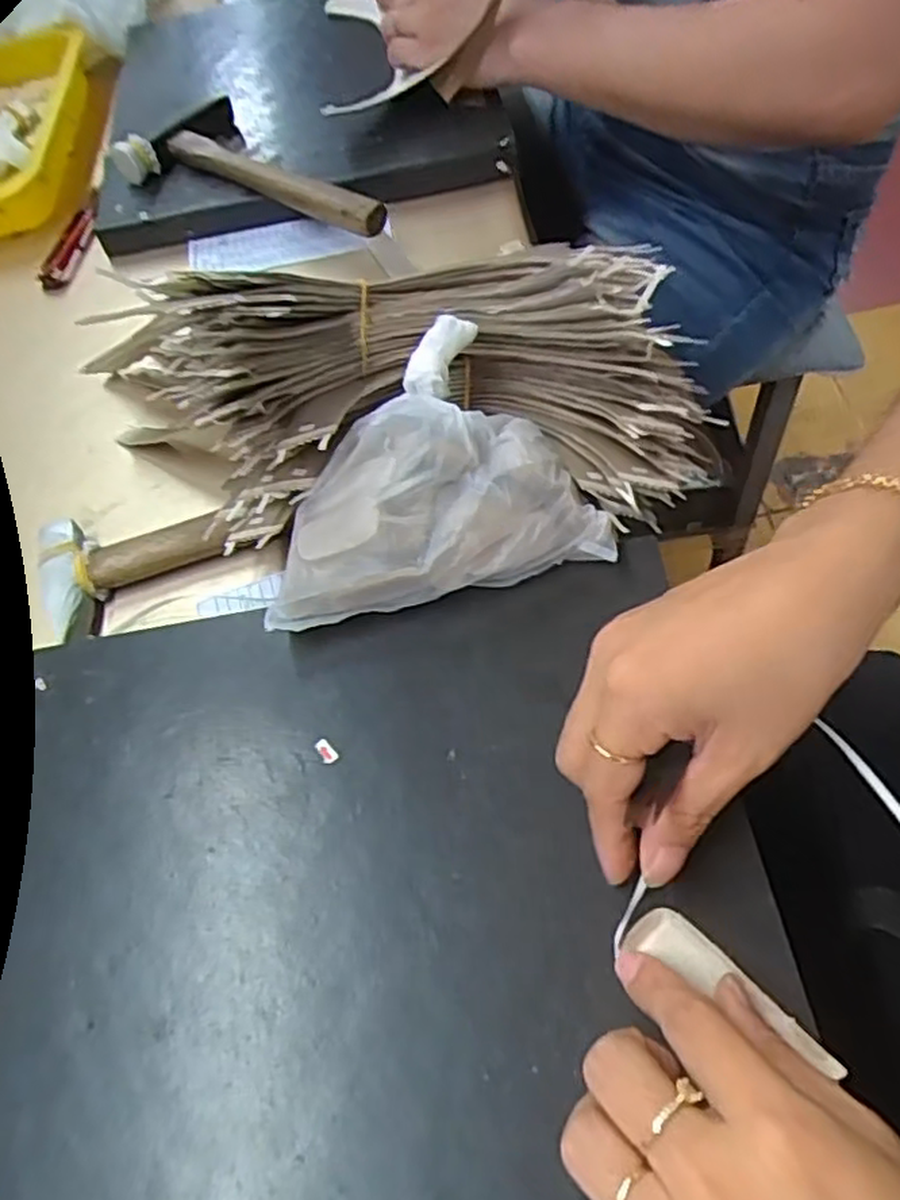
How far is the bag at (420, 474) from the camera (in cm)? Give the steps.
Opposite edges: (291, 529), (615, 529)
Physical size ≈ 15.3 cm
Apparent size = 615 − 291 = 324 px
Focal length ≈ 780 px
Distance from the camera = focal length × physical size / apparent size = 780 × 15.3 / 324 = 36.8 cm
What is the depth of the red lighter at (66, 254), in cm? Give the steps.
Opposite edges: (94, 209), (43, 291)
Physical size ≈ 7.0 cm
Apparent size = √((94 − 43)² + (291 − 209)²) = 97 px
Distance from the camera = focal length × physical size / apparent size = 780 × 7.0 / 97 = 56.3 cm
